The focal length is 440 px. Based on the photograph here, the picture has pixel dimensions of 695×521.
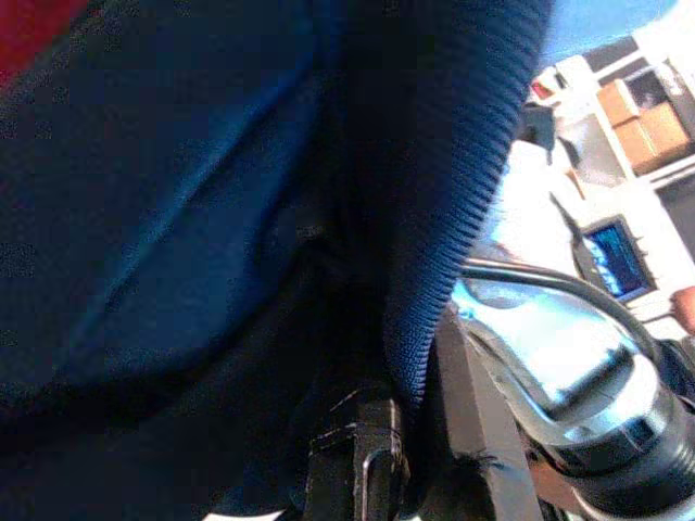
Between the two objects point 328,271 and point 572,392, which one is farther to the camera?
point 572,392

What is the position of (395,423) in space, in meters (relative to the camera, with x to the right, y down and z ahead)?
(0.006, 0.023, 0.063)

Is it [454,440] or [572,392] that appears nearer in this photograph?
[454,440]

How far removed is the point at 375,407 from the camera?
6.5cm

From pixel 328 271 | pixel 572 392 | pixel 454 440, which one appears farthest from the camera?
pixel 572 392

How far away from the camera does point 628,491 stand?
0.192 m

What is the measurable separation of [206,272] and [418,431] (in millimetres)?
43

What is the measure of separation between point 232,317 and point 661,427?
19.0cm

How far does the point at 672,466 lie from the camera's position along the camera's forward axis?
18.2 cm

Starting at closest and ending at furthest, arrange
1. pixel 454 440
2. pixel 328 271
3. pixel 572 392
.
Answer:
pixel 454 440 → pixel 328 271 → pixel 572 392

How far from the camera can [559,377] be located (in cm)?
18.2

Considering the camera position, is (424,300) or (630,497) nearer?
(424,300)

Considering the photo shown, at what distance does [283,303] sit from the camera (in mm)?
86

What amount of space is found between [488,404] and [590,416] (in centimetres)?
14.7

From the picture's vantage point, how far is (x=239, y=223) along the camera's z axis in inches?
3.19

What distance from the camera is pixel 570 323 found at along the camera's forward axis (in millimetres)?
174

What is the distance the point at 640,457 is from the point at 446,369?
172 mm

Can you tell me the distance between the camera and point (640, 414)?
0.588 ft

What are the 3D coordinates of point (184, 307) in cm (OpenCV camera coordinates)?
(-2.9, 0.8, 7.5)

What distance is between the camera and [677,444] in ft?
0.601

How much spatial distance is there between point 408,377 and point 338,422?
0.041 feet

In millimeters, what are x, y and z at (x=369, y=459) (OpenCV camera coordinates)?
(2, 27, 60)
